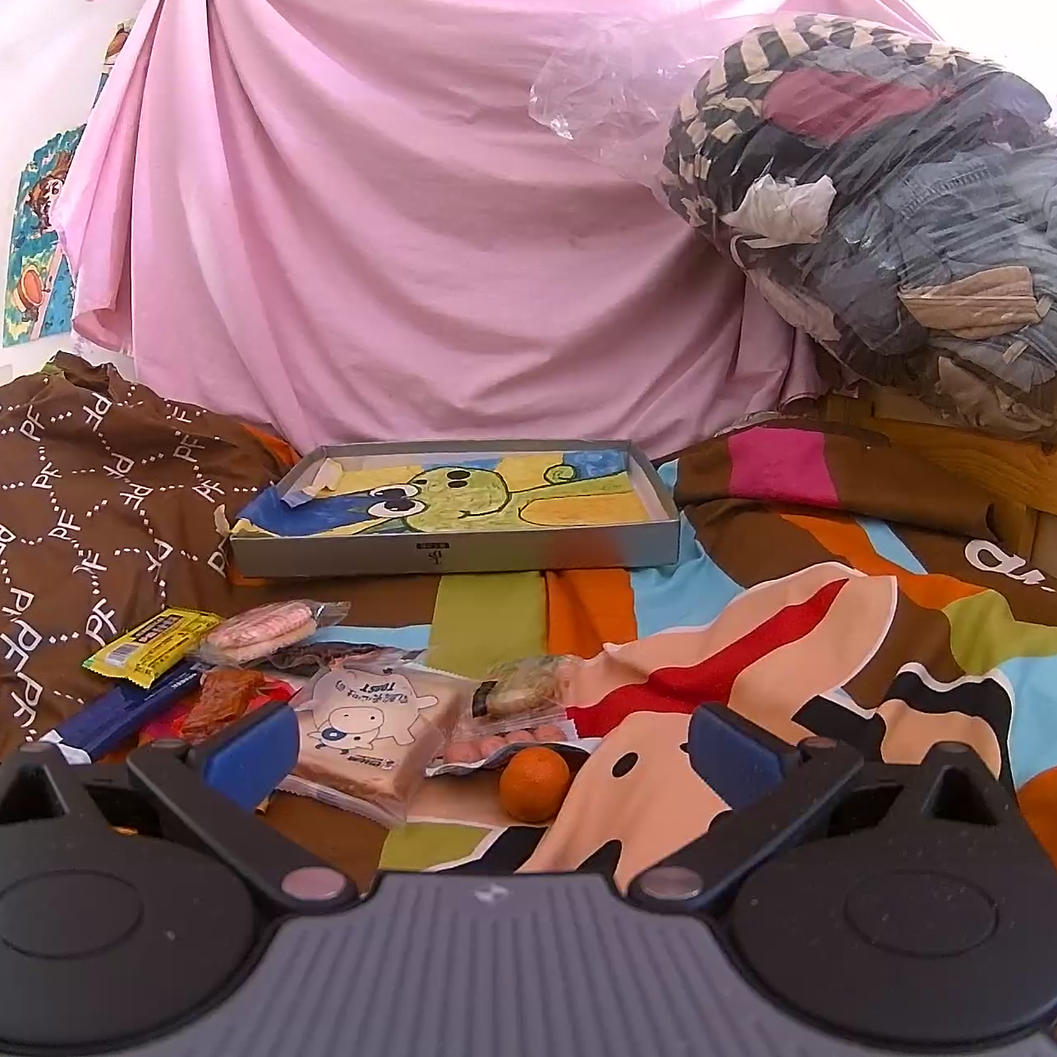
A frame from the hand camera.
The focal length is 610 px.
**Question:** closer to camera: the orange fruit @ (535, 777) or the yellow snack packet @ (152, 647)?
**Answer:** the orange fruit

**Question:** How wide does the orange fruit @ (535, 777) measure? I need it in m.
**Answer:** approx. 0.030 metres

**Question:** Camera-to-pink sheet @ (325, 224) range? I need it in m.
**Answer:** approx. 0.637 metres

